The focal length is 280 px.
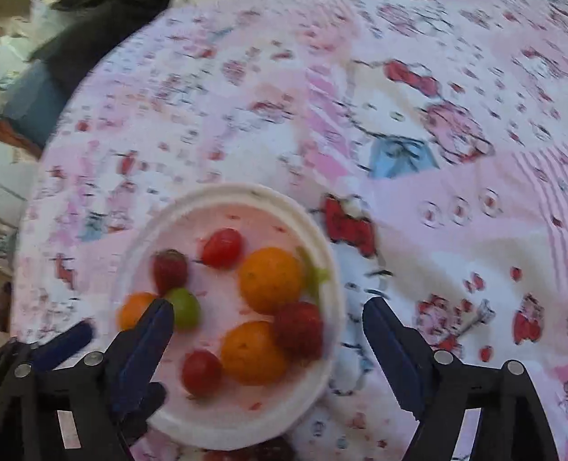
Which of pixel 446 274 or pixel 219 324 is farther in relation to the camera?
pixel 219 324

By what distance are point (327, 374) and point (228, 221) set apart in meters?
0.139

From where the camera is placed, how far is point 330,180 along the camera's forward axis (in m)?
0.185

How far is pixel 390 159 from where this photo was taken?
0.607ft

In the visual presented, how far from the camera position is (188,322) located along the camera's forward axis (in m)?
0.188

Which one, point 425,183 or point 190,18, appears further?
point 190,18

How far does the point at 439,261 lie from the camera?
0.487ft

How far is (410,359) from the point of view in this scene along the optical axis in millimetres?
72

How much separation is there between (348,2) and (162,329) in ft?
1.371

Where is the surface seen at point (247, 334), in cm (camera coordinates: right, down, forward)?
(-2.1, 6.1, 15.5)

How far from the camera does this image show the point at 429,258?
0.152 meters

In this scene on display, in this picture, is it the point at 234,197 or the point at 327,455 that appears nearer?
the point at 327,455

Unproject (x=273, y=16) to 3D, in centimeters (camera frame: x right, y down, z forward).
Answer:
(-1.1, -32.8, 33.6)

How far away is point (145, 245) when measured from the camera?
22.7 cm

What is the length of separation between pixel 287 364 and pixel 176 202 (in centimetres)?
15.9

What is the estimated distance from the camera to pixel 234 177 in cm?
22.8

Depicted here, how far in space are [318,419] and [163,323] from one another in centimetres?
11.2

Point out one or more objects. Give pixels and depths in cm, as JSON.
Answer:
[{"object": "plate", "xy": [319, 378], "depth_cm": 14.0}]
